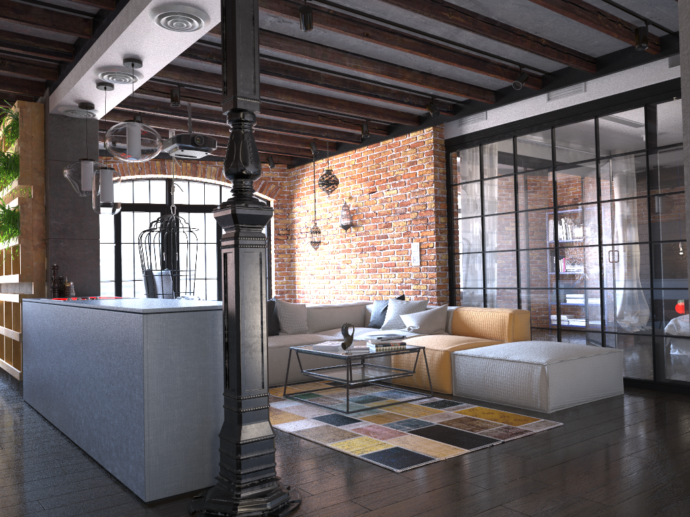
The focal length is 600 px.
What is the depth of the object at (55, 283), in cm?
494.9
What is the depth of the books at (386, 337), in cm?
461.1
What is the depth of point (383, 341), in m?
4.620
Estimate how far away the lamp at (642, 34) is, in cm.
420.2
